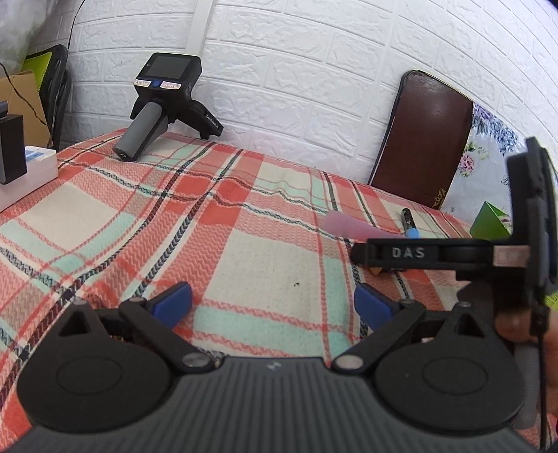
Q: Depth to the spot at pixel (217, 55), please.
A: About 15.4 inches.
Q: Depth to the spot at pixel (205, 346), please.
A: About 4.8 inches.
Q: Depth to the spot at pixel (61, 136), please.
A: About 18.3 inches.
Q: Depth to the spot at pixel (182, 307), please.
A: About 4.9 inches.
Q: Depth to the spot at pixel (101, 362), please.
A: About 2.0 inches.
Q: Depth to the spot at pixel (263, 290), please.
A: About 6.6 inches.
